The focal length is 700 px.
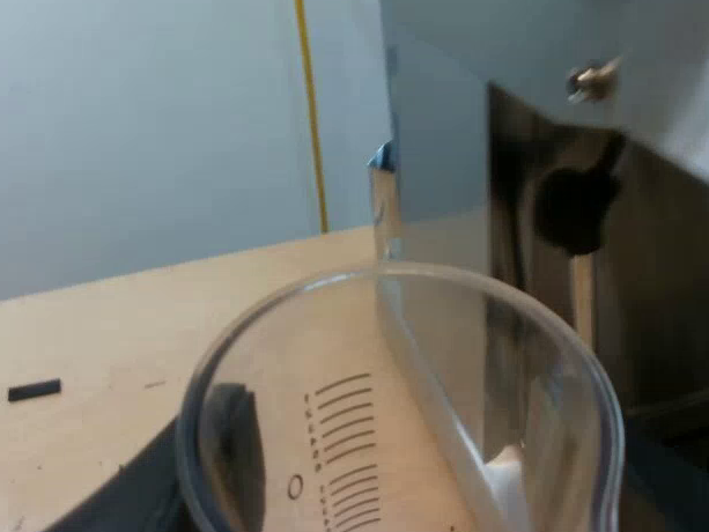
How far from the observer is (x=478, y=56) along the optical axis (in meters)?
0.235

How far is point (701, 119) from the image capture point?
0.467 ft

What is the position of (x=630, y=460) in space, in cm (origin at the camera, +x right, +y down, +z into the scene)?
(3.4, 2.4, 8.6)

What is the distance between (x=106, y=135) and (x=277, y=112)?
21.7 cm

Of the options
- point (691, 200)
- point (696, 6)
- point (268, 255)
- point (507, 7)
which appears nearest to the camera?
point (696, 6)

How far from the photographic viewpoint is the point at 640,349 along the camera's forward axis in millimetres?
288

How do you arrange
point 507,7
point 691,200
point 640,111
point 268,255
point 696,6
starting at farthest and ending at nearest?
point 268,255
point 691,200
point 507,7
point 640,111
point 696,6

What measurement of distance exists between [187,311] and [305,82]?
0.521 meters

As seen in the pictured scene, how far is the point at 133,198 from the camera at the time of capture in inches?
37.22

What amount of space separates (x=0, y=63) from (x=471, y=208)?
75.5cm

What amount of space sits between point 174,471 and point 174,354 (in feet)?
1.281

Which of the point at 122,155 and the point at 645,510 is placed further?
the point at 122,155

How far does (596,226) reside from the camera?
228mm

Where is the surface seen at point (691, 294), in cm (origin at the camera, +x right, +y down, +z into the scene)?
(13.5, 1.1, 28.1)

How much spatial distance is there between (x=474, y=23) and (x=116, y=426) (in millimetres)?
307

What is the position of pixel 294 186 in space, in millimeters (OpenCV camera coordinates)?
(-86, -113, 1005)

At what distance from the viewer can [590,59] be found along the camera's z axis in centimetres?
17.6

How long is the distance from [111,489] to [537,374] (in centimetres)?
6.4

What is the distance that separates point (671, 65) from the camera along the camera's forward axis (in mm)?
148

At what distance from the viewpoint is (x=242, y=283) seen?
0.531 metres

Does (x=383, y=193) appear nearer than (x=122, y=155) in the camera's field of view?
Yes

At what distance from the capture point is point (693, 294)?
0.281 metres
